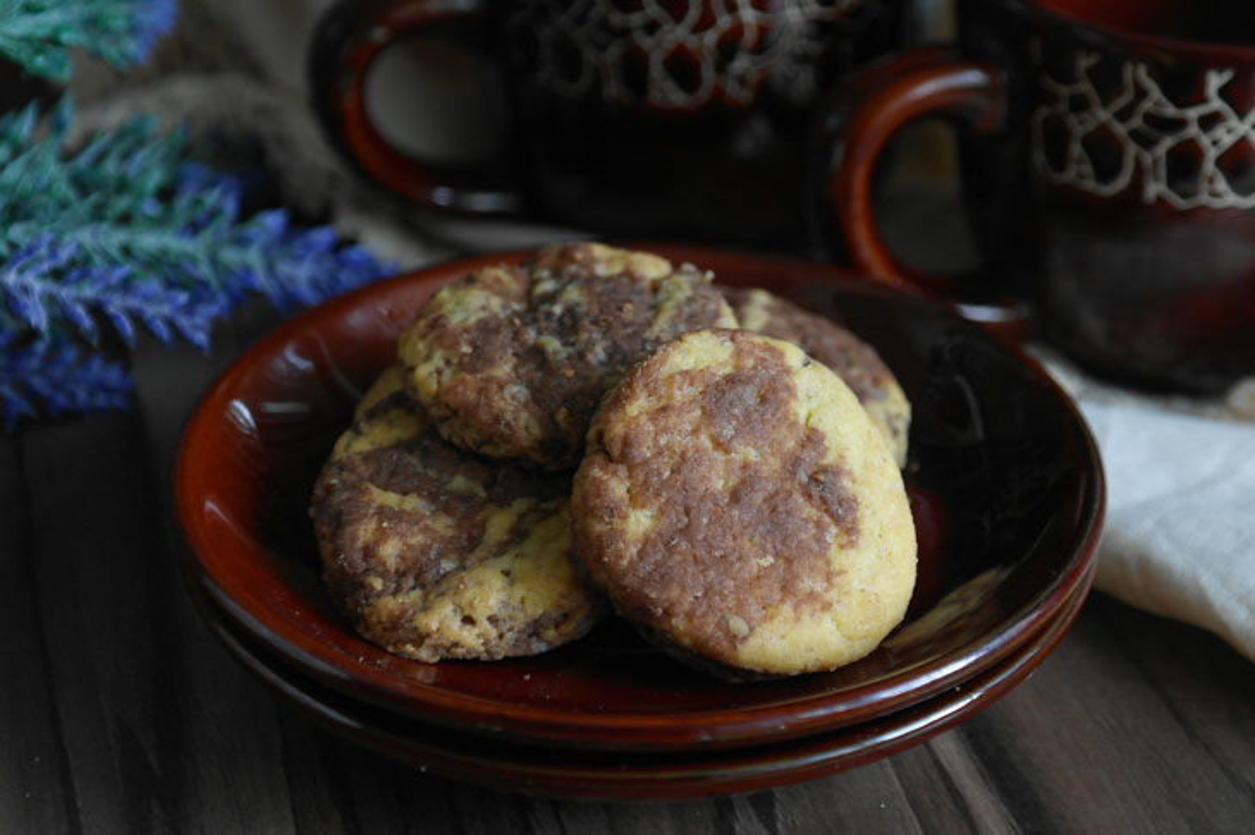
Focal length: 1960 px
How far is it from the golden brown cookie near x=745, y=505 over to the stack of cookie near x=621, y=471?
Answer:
approximately 2.4 cm
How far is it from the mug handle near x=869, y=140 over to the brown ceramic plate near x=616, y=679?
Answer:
approximately 17.7 cm
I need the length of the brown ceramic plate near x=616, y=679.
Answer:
approximately 17.8 cm
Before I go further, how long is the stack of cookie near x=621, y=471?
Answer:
approximately 10.8 cm
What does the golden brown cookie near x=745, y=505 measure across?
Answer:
approximately 6.7 cm
